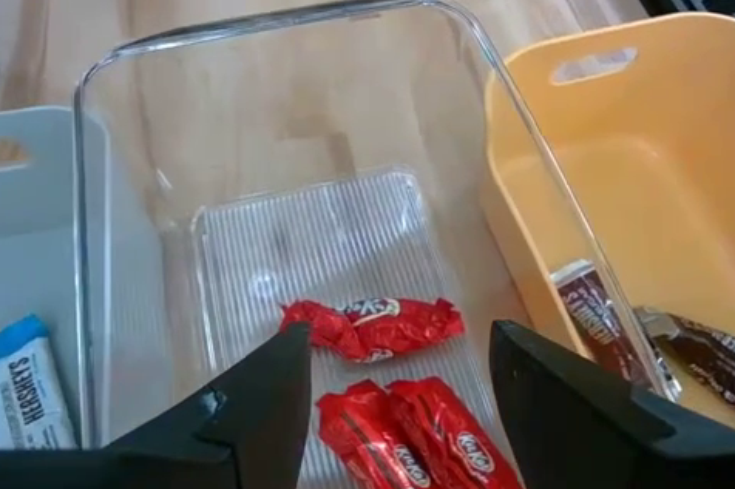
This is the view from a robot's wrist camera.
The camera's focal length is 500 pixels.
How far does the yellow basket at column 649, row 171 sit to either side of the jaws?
About 0.151 metres to the right.
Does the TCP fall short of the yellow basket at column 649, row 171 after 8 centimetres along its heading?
yes
